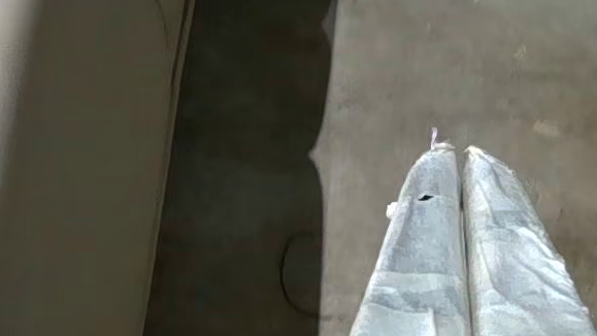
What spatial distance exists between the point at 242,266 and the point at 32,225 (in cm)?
38.7

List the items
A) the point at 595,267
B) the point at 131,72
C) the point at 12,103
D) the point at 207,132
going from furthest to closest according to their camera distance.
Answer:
1. the point at 207,132
2. the point at 595,267
3. the point at 131,72
4. the point at 12,103

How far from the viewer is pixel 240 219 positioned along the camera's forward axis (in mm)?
692

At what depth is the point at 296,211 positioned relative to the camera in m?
0.691

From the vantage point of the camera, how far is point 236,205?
697 millimetres

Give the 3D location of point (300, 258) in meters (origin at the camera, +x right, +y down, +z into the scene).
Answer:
(0.004, 0.092, 0.674)

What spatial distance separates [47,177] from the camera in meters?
0.313

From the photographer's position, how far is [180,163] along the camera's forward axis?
2.343ft

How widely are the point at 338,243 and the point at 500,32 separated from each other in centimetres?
30.8

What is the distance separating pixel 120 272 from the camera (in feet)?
1.438

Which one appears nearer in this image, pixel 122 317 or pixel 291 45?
pixel 122 317

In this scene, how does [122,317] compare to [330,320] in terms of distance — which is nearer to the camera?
[122,317]

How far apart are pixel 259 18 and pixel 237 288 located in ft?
0.995

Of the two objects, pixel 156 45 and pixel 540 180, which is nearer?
pixel 156 45

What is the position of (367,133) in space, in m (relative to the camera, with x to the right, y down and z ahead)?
(0.076, -0.036, 0.717)

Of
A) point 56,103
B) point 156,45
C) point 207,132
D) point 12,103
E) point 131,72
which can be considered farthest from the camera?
point 207,132

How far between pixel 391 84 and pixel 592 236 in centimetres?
27.1

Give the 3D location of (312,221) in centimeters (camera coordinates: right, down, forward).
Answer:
(1.7, 5.6, 68.7)

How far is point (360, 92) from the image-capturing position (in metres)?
0.733

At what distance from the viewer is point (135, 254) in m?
0.476

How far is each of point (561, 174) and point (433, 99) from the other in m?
0.161

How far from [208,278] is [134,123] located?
0.263 m

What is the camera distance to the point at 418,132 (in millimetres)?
713
